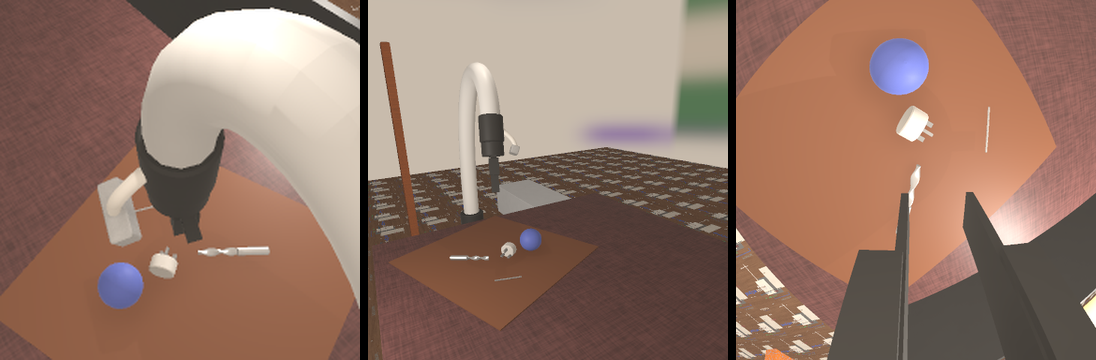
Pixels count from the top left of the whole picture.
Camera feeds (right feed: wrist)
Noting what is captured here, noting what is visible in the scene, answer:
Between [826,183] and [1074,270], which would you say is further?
[1074,270]

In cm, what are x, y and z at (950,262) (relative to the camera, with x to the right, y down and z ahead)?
(6.7, 15.8, 40.7)

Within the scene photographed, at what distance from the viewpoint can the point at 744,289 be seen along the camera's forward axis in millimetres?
1059

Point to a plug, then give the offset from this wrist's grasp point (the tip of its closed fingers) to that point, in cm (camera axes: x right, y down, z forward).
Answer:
(913, 124), offset (-1.4, -8.1, 13.5)

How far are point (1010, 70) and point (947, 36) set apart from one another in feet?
0.377

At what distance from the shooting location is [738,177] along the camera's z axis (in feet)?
0.812

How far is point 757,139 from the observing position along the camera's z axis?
0.240m

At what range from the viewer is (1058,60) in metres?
0.313

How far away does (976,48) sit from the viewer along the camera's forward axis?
0.272m

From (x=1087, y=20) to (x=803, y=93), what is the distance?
572 millimetres

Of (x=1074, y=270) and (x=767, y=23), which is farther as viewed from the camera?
(x=1074, y=270)

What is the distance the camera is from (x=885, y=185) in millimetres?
312

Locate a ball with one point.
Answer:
(898, 66)

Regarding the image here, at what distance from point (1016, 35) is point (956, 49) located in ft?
0.389

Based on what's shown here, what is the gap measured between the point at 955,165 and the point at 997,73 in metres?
0.157

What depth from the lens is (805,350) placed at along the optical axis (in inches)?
55.97

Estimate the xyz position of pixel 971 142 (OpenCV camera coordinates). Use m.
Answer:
(0.082, -0.057, 0.323)

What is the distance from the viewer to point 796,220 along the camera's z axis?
0.967 ft
